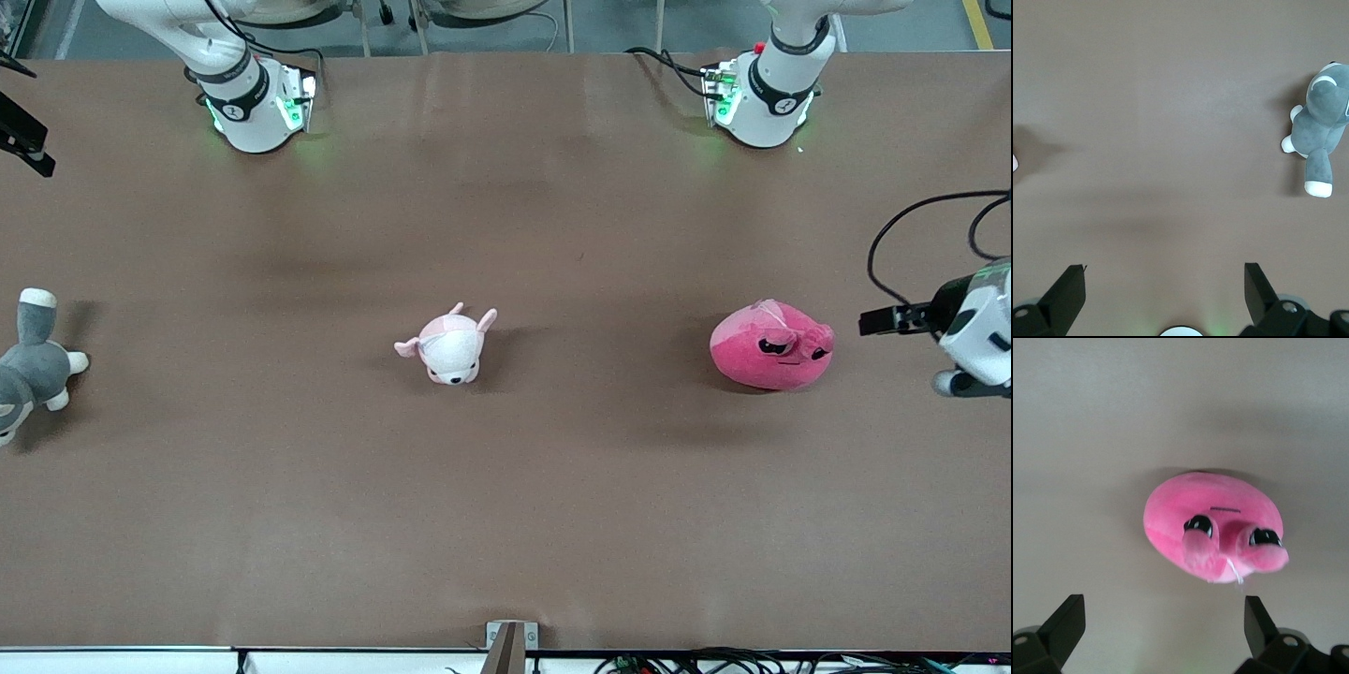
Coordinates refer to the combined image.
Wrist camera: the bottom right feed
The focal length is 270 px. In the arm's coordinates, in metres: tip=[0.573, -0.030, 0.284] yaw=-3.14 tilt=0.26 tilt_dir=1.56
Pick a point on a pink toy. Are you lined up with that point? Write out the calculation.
Pink toy: pixel (1214, 527)
Going straight down, the gripper lands at: (1173, 511)
Error right in the image ~ 0.044 m
Error up in the image ~ -0.002 m
Image right, in the arm's axes = (cos(yaw), sin(yaw)) = (cos(-3.14), sin(-3.14)) = (-1.000, -0.002)
Image up, in the arm's axes = (-sin(yaw), cos(yaw)) = (0.002, -1.000)
Move = error right * image right + error up * image up = 0.044 * (-1.000, -0.002) + (-0.002) * (0.002, -1.000) = (-0.044, 0.002) m
New position = tip + move = (0.573, -0.030) + (-0.044, 0.002) = (0.529, -0.028) m
Length of the move = sqrt((-0.044)**2 + 0.002**2) = 0.044 m
Lined up (within 0.02 m)? 0.044 >= 0.02, so no
